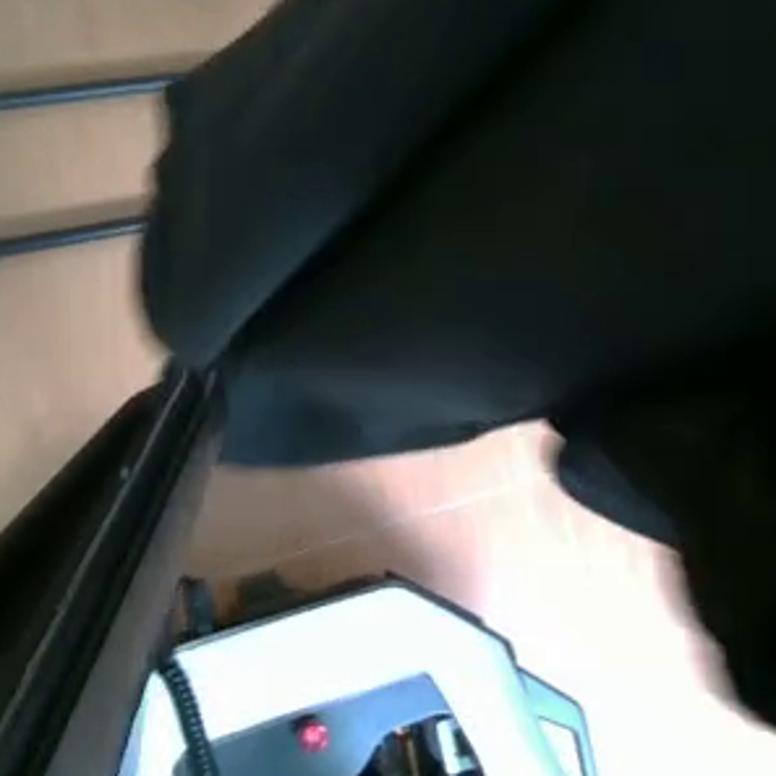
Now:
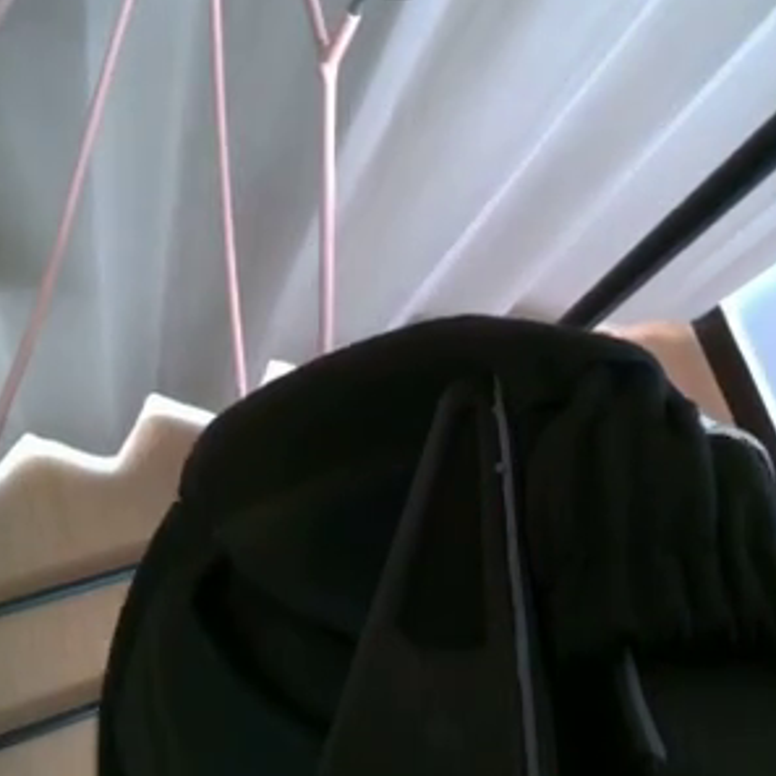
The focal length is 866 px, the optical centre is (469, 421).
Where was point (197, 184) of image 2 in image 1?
out of view
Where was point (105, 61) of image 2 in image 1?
out of view
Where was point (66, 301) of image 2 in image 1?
out of view
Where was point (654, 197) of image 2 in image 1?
out of view
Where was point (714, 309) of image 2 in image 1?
out of view
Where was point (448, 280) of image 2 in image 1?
out of view
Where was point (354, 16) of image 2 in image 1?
out of view
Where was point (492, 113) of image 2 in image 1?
out of view
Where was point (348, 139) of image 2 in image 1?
out of view
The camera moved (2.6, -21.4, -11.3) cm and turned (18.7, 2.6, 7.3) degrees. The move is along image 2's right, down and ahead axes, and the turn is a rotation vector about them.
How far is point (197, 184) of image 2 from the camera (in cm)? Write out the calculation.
Same point in image 1: out of view, so can't triangulate
Depth by eye ≈ 82.3 cm
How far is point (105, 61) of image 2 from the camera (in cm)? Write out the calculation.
Same point in image 1: out of view, so can't triangulate
Depth by eye ≈ 59.4 cm
